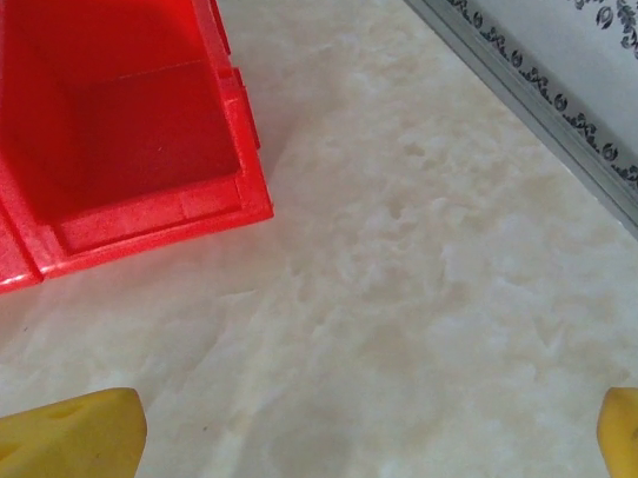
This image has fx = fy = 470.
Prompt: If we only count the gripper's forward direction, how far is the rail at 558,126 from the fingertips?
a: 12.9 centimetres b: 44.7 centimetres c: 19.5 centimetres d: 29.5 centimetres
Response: d

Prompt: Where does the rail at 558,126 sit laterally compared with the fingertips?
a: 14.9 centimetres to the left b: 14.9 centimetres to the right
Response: b

